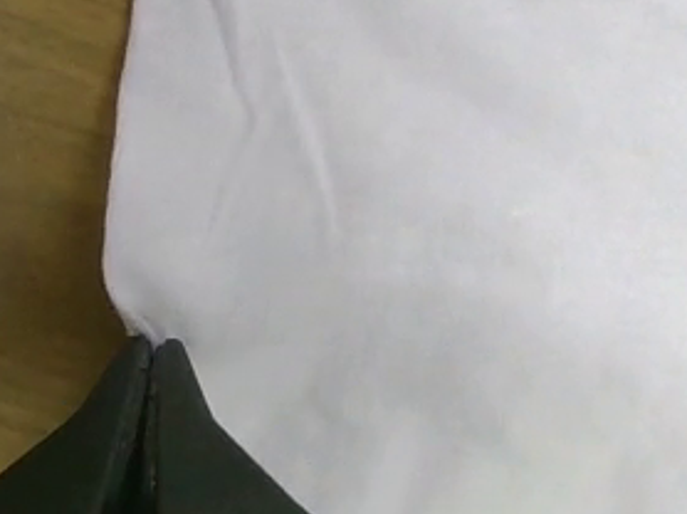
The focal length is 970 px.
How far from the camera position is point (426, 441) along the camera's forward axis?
0.175 metres

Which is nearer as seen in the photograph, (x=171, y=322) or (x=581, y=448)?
(x=171, y=322)

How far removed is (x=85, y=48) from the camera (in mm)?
139

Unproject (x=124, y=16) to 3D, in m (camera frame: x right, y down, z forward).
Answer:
(-0.032, -0.035, 0.139)

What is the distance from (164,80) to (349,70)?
28 millimetres

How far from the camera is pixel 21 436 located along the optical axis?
0.159 meters

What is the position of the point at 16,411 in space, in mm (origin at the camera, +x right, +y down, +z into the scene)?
(-55, 26, 157)

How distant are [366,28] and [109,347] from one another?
0.066 metres

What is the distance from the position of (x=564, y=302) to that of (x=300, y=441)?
5.1 centimetres

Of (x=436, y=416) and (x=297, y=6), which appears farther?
(x=436, y=416)

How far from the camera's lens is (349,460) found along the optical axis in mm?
173

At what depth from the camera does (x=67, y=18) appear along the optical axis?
5.38 inches

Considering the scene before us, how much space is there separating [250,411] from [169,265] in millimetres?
30

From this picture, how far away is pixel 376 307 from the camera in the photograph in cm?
16.4

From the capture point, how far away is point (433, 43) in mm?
151

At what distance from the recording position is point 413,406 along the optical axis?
0.172m

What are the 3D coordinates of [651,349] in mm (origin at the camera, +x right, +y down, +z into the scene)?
(53, 16, 180)

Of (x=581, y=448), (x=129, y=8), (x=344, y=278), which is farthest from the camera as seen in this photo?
(x=581, y=448)

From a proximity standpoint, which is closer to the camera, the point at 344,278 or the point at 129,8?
the point at 129,8

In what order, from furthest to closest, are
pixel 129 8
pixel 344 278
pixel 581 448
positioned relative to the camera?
1. pixel 581 448
2. pixel 344 278
3. pixel 129 8

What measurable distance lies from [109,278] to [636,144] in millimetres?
88

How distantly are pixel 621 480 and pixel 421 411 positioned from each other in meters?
0.043

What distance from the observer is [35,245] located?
148 mm
